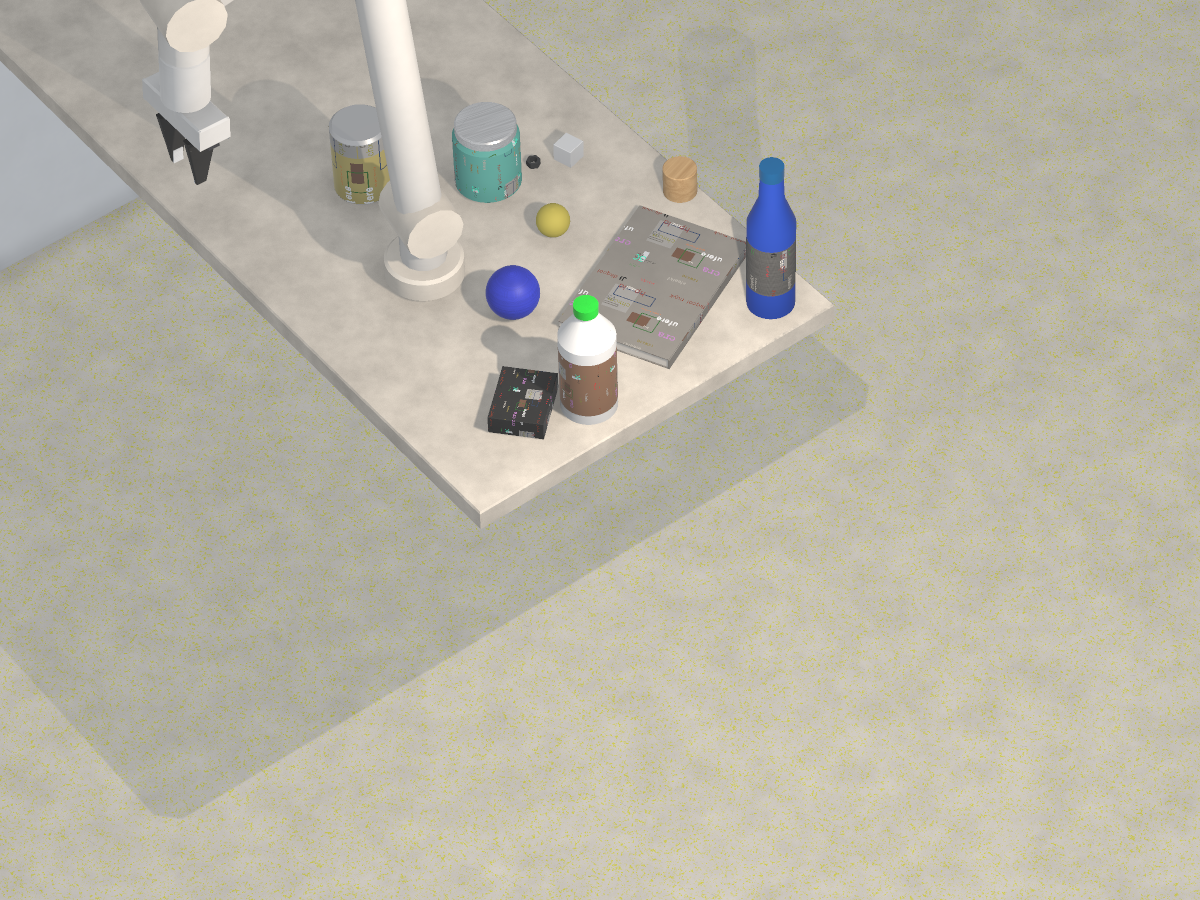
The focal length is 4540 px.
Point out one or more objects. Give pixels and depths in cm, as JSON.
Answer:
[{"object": "box", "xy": [522, 402], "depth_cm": 541.5}]

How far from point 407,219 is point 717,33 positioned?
4.899 feet

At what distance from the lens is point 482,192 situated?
566.1 cm

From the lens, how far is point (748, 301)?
553.8 centimetres

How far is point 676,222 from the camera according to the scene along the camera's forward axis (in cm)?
562.9

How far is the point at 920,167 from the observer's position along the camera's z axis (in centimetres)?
666.9

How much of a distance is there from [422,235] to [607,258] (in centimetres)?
24.7

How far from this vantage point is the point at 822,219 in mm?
6601

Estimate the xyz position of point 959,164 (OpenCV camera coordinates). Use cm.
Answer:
(52.8, -41.9, 667.2)

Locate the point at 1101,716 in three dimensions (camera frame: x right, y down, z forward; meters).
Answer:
(0.659, 0.350, 5.968)

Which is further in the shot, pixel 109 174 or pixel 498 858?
pixel 109 174

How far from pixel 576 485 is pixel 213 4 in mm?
1377

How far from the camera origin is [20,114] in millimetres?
6398

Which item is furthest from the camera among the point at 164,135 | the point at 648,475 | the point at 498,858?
the point at 648,475

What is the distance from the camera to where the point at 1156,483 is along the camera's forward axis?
6.241m

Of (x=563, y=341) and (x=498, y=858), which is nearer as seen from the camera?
(x=563, y=341)

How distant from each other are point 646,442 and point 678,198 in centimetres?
71.5

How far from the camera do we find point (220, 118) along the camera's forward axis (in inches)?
203.82
